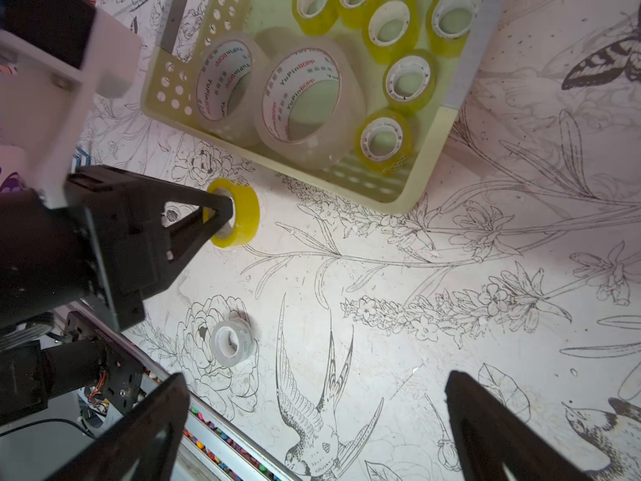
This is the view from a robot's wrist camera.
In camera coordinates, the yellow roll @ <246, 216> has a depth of 8 inches.
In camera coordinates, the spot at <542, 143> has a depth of 8 inches.
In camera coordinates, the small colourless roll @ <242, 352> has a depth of 11 inches.
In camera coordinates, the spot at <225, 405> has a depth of 12 inches.
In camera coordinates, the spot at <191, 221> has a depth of 7 inches.
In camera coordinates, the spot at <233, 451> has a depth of 12 inches.
